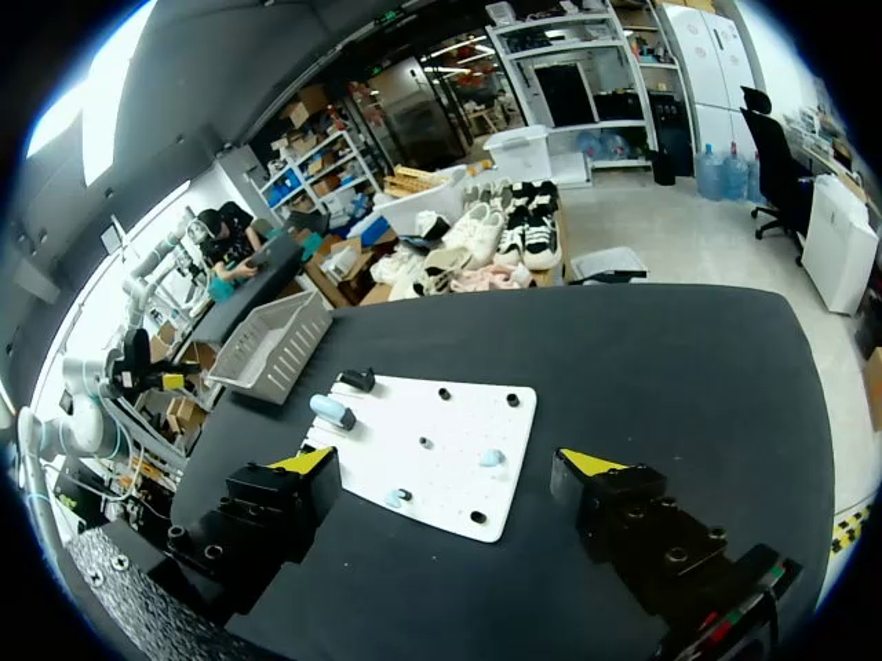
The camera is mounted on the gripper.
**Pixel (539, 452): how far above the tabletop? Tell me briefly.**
It's 0 millimetres up.

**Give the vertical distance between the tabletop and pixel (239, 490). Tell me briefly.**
It's 222 millimetres up.

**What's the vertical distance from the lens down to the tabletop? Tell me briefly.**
It's 264 millimetres up.

